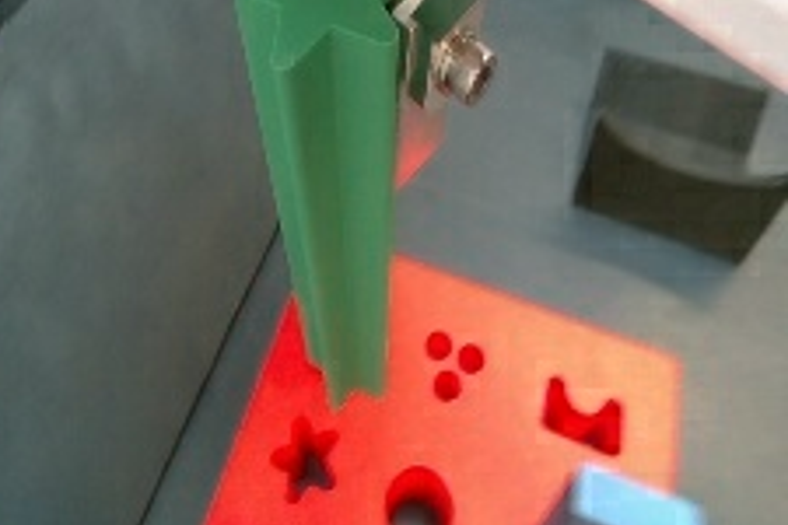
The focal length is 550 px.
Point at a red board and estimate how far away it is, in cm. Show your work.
Position in the image: (460, 428)
Edge pixels: (233, 459), (674, 475)
Apparent span = √((674 - 233)² + (475 - 459)²) = 441 px
Actual span ≈ 24.0 cm
Depth = focal length × actual span / apparent span = 550 × 24.0 / 441 = 29.9 cm
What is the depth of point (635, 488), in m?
0.194
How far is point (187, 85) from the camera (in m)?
0.405
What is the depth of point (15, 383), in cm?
31.4
